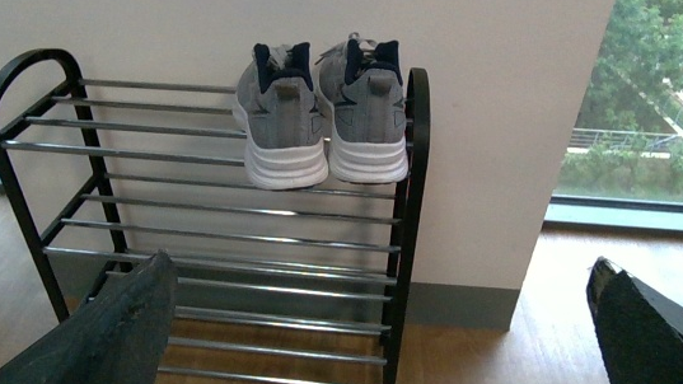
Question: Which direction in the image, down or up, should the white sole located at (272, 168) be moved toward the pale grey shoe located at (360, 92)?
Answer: up

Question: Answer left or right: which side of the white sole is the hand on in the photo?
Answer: right

